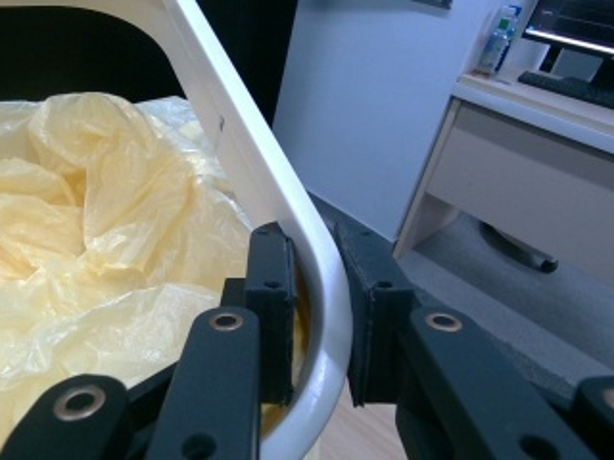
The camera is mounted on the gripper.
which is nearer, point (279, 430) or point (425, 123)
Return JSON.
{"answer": "point (279, 430)"}
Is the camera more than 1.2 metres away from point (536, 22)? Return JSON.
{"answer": true}
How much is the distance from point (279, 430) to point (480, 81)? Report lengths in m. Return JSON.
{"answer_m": 1.44}
